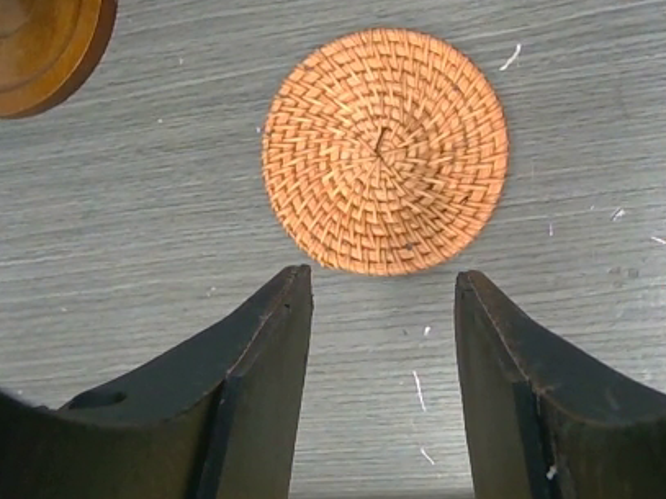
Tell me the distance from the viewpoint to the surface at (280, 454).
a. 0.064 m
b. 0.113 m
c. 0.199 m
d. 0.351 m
b. 0.113 m
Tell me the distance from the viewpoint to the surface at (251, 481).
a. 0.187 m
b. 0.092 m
b. 0.092 m
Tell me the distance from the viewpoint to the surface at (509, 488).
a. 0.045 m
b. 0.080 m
b. 0.080 m
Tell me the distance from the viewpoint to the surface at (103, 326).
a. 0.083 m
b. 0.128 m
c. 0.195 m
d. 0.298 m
d. 0.298 m
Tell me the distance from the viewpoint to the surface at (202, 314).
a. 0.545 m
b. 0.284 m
b. 0.284 m
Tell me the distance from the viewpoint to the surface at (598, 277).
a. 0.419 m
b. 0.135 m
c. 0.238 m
c. 0.238 m
